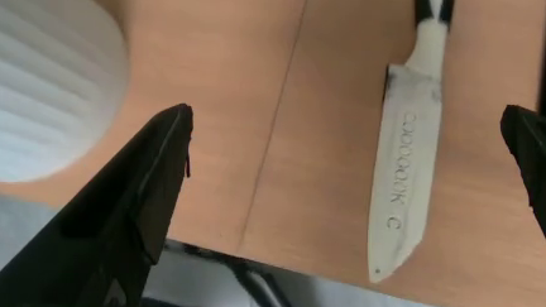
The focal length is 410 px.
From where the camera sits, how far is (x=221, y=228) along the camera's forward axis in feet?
1.126

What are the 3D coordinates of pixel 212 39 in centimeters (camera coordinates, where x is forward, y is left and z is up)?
(37.2, 5.3, 10.2)

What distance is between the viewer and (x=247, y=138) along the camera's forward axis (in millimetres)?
350

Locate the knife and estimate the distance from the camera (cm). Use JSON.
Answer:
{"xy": [413, 152], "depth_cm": 31.3}

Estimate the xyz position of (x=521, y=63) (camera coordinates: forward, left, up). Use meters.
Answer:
(0.322, -0.209, 0.075)

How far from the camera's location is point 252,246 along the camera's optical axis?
33.9cm

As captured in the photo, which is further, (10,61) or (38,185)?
(38,185)

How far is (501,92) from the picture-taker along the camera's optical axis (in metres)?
0.321

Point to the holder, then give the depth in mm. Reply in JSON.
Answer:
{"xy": [5, 76], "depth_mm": 252}

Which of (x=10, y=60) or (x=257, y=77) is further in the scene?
(x=257, y=77)

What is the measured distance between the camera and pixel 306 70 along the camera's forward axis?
1.158 ft

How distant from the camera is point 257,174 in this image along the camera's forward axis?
344mm

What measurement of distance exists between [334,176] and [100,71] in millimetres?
198

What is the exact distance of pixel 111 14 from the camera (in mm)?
392

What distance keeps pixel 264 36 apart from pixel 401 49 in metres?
0.121

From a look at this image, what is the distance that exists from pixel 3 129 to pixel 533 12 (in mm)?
409

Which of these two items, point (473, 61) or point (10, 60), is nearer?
point (10, 60)

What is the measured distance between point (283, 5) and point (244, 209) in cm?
18.3

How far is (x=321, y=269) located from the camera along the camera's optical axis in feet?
1.071
